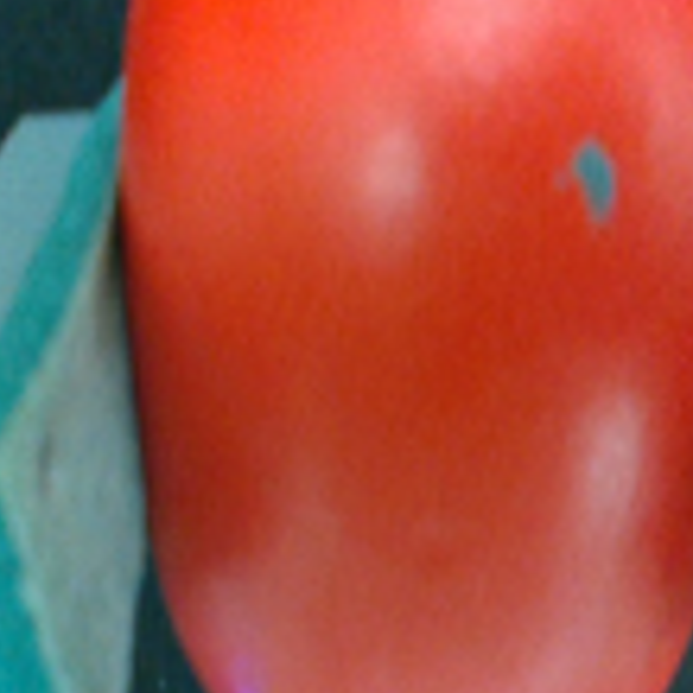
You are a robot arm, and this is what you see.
Input: What's the z-distance of the spot at (x=206, y=79) from the camera?
(1) 9.5 centimetres (2) 5.0 centimetres
Output: (2) 5.0 centimetres
Input: How far would I have to move to get from the spot at (x=480, y=467) to the round red tomato-like fruit at pixel (x=441, y=359) in a straight line in cm?
Output: 0.7 centimetres
Input: What depth does the camera see the round red tomato-like fruit at pixel (x=441, y=359) at?
(1) 2.3 centimetres (2) 1.1 centimetres (3) 4.9 centimetres (4) 0.5 centimetres
Output: (3) 4.9 centimetres
Input: Compute the depth of the spot at (x=359, y=22) in camera coordinates.
(1) 3.2 centimetres (2) 2.2 centimetres (3) 6.6 centimetres (4) 4.6 centimetres
Output: (4) 4.6 centimetres
Input: What distance separates the spot at (x=289, y=3) from the camera?
(1) 8.1 centimetres (2) 4.7 centimetres
Output: (2) 4.7 centimetres
Input: Range to the spot at (x=193, y=34)?
(1) 5.0 centimetres (2) 9.5 centimetres (3) 1.4 centimetres (4) 2.7 centimetres
Output: (1) 5.0 centimetres
Input: Need depth of the spot at (x=480, y=467) from the camera.
(1) 7.8 centimetres (2) 11.8 centimetres (3) 5.1 centimetres (4) 3.4 centimetres
Output: (3) 5.1 centimetres
Input: I'm wondering how far the spot at (x=289, y=3) is from the spot at (x=359, y=22). In cm, please.
Output: 0.5 centimetres
